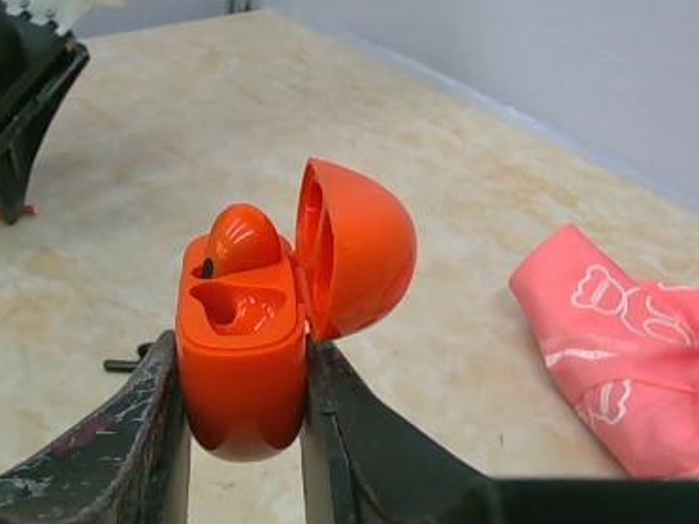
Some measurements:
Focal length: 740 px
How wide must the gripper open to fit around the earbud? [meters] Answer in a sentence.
The earbud measures 0.013 m across.
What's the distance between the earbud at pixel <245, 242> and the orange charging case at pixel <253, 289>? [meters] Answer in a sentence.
The actual distance between the earbud at pixel <245, 242> and the orange charging case at pixel <253, 289> is close to 0.012 m.
